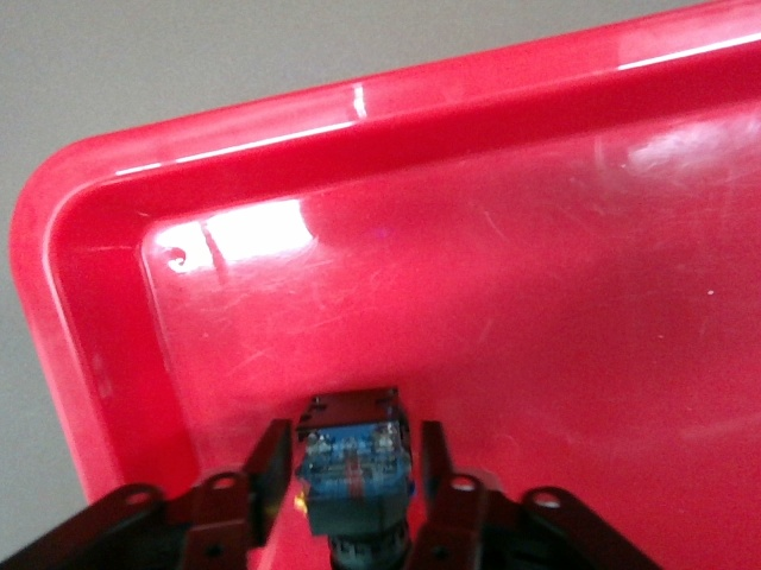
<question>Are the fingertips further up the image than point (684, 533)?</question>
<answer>yes</answer>
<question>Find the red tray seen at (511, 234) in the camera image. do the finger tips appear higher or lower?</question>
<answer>lower</answer>
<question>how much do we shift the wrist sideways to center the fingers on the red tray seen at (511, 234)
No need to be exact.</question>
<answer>right 5 centimeters</answer>
